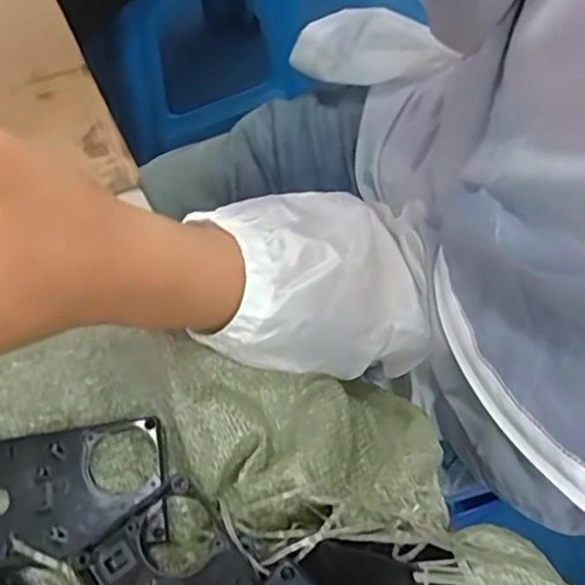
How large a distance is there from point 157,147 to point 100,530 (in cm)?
83.3

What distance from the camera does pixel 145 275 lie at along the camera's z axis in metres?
0.265

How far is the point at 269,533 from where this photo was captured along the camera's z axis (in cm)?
27.8

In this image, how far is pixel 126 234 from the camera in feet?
0.855

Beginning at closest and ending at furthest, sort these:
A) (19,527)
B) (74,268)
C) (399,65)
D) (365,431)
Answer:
(74,268)
(19,527)
(365,431)
(399,65)

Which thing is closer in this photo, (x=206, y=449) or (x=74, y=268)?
(x=74, y=268)

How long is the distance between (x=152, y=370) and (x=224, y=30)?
0.986m

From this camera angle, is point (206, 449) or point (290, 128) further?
point (290, 128)

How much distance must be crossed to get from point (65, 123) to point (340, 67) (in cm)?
26.0

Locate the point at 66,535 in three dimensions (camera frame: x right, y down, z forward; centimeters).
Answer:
(-10.2, 11.0, 27.7)

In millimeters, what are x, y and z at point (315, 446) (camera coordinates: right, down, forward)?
(10, 71, 289)

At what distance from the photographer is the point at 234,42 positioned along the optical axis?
3.878ft

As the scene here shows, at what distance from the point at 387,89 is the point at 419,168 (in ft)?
0.321

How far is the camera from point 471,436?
37.2 centimetres

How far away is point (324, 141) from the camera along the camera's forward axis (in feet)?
1.805

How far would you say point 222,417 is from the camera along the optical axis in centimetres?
30.2

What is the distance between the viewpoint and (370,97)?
1.778 feet

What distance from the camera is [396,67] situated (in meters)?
0.519

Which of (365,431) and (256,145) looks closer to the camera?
(365,431)

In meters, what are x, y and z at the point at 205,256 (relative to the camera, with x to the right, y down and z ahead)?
(-0.039, -0.016, 0.283)

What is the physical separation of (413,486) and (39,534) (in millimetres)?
168

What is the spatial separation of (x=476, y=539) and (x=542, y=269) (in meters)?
0.105

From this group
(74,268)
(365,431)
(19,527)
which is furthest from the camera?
(365,431)
